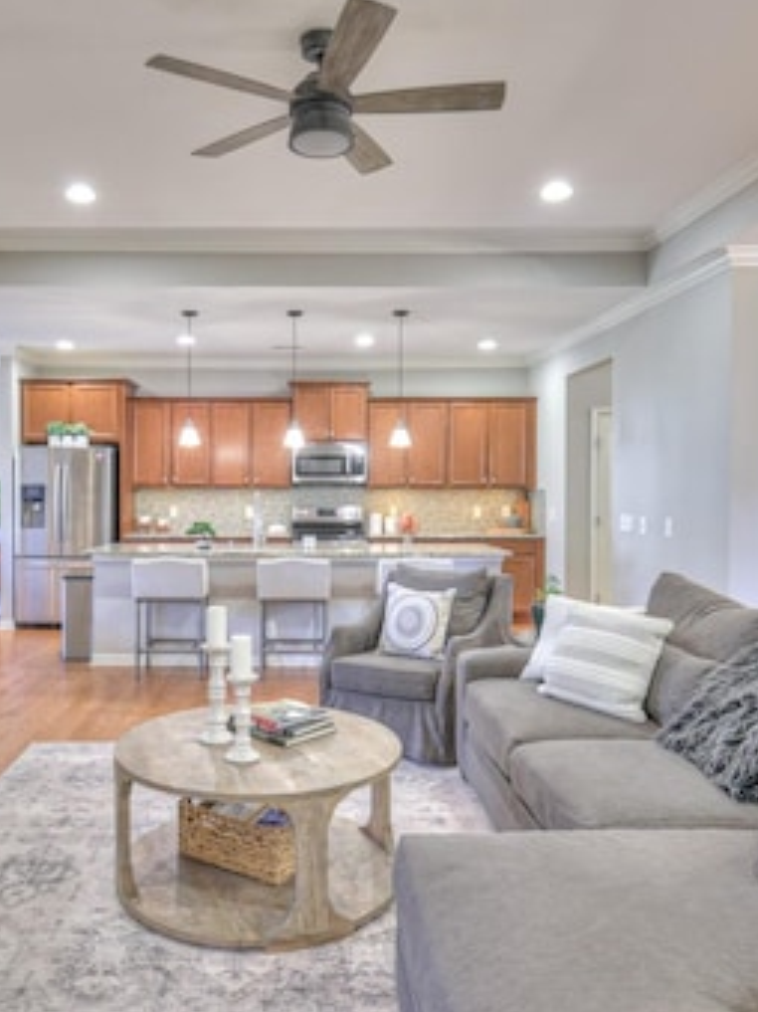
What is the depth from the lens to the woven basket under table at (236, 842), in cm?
281.4
